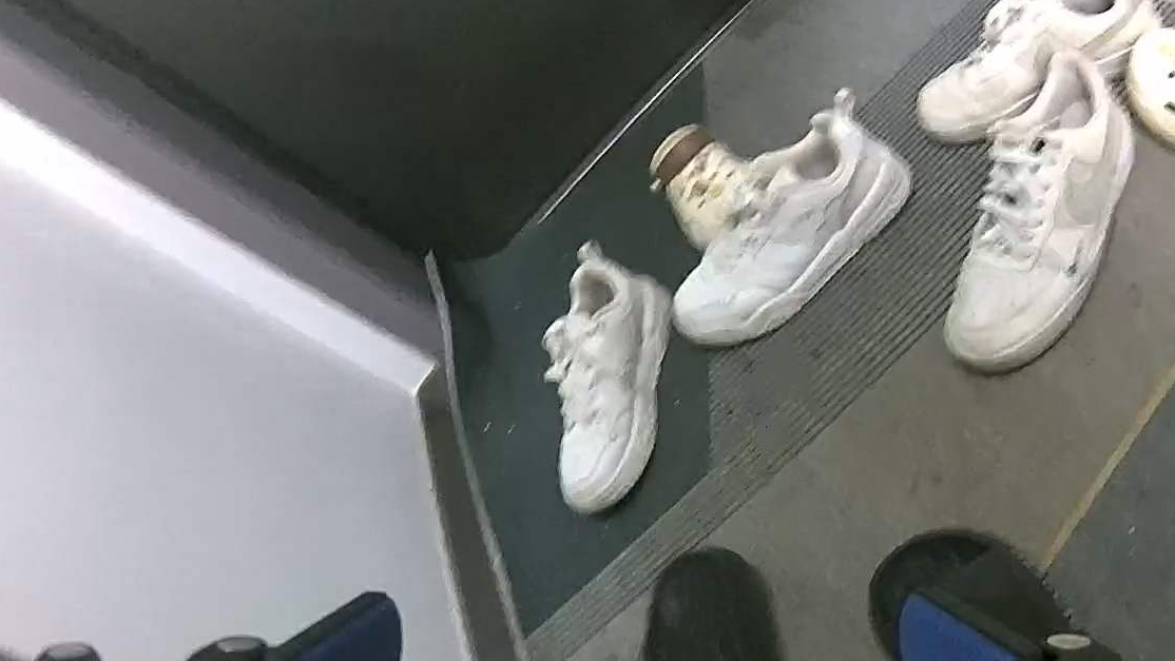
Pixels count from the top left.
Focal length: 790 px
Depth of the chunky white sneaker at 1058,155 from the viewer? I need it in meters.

0.523 meters

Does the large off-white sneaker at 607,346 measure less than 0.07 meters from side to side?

no

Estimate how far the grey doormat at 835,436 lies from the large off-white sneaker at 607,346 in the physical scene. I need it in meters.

0.270 meters

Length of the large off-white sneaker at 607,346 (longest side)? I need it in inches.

10.9 inches

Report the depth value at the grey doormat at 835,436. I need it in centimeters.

68.8 centimeters

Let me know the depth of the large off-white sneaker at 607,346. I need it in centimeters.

82.9 centimeters

